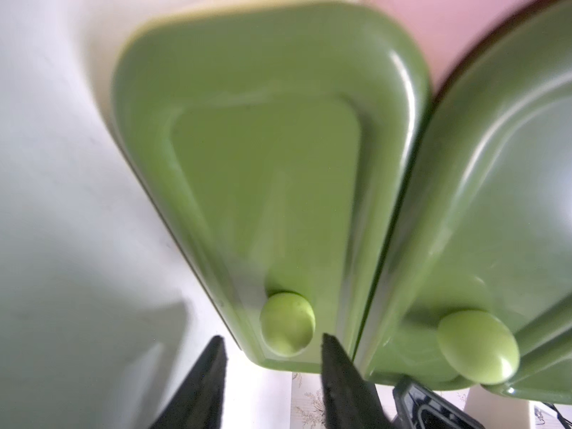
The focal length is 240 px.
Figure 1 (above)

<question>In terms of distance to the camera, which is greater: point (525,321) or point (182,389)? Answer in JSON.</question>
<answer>{"value": "point (525,321)"}</answer>
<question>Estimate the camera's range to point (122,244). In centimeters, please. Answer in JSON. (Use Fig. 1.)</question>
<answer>{"value_cm": 6.6}</answer>
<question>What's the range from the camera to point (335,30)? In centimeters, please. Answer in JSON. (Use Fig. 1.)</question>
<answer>{"value_cm": 4.2}</answer>
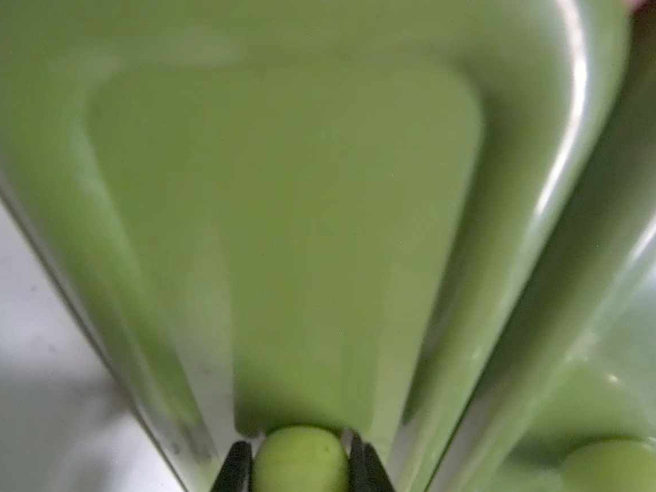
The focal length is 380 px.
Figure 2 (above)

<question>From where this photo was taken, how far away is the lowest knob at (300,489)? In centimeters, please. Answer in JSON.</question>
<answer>{"value_cm": 8.2}</answer>
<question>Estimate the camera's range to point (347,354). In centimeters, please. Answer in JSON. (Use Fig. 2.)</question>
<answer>{"value_cm": 7.9}</answer>
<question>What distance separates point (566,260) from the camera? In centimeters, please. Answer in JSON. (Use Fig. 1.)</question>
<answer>{"value_cm": 7.1}</answer>
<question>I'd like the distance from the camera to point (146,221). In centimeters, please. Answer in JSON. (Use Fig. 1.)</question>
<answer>{"value_cm": 7.6}</answer>
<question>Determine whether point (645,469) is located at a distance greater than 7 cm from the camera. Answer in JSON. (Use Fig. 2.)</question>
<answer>{"value": true}</answer>
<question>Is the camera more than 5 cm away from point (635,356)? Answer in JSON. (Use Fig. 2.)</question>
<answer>{"value": true}</answer>
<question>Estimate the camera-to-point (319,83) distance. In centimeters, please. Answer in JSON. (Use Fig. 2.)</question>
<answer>{"value_cm": 4.2}</answer>
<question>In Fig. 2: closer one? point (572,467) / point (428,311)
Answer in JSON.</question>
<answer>{"value": "point (428,311)"}</answer>
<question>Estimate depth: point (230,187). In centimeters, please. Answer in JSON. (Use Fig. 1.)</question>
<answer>{"value_cm": 6.1}</answer>
